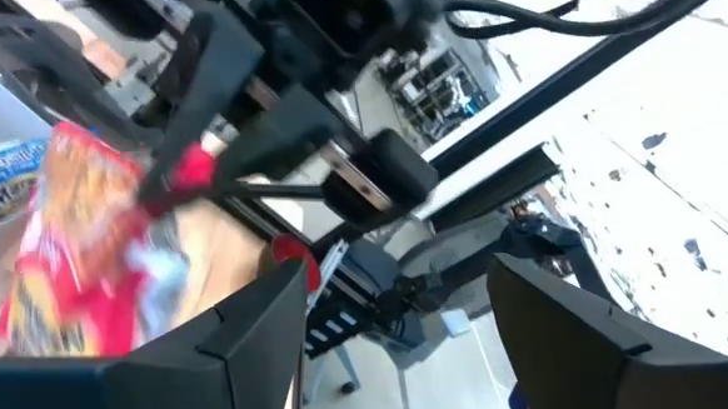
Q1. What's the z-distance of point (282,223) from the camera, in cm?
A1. 77.4 cm

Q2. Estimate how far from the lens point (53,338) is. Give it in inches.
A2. 5.7 in

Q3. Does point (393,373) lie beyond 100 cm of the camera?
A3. Yes

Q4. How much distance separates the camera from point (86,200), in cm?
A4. 14.1 cm

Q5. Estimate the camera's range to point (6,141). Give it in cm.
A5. 41.5 cm

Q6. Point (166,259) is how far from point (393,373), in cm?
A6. 245.5 cm

